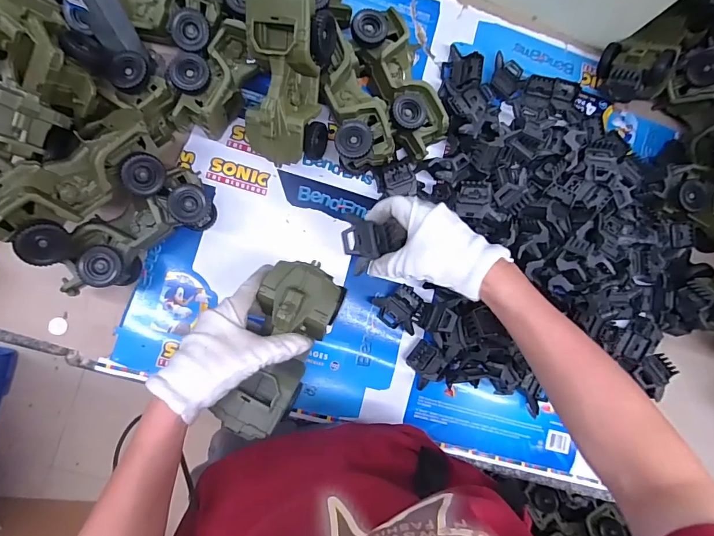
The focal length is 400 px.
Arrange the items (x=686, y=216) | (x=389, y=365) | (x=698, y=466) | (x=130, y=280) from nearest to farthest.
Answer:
(x=698, y=466), (x=130, y=280), (x=389, y=365), (x=686, y=216)

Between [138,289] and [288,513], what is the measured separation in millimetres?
341

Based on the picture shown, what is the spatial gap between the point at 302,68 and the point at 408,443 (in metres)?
0.41

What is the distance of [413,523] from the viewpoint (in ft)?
0.83

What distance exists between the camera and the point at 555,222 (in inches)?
21.28

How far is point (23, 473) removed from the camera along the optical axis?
101.3 cm

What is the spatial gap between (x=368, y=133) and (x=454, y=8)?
284 mm

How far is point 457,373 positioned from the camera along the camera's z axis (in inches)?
20.29

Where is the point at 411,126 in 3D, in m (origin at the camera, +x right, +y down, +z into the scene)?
(0.066, -0.174, 0.497)

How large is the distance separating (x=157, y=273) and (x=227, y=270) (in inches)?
3.41

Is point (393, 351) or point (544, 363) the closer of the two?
point (544, 363)

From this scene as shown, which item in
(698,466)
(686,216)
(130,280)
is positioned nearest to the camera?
(698,466)

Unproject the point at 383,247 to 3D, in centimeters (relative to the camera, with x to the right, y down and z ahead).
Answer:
(2.7, -2.2, 43.0)

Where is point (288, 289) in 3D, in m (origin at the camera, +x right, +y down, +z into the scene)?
(-0.070, 0.022, 0.400)

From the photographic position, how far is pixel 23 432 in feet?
3.37

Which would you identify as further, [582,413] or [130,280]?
[130,280]

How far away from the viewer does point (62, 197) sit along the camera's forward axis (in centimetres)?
38.1

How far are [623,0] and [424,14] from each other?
25.9cm

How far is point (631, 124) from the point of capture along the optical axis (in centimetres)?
63.3

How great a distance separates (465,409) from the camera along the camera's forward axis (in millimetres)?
551

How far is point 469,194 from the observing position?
51.9 cm

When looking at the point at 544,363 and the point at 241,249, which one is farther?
the point at 241,249

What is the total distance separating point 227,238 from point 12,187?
0.22 m
